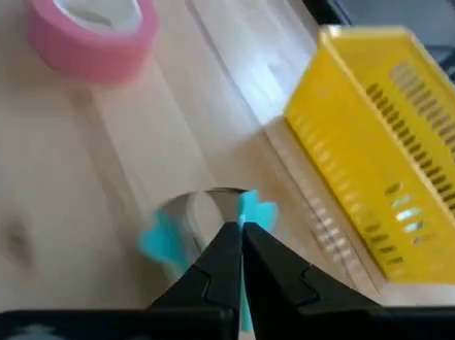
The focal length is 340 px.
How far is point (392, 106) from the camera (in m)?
0.26
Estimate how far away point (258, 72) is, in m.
0.23
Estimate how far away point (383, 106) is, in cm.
25.8
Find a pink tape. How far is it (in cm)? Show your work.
Pixel: (92, 34)
Endpoints: (29, 42), (154, 42)
Apparent span = 154 - 29 = 125 px
Physical span ≈ 5.8 cm
Depth = focal length * physical span / apparent span = 340 * 5.8 / 125 = 15.8 cm
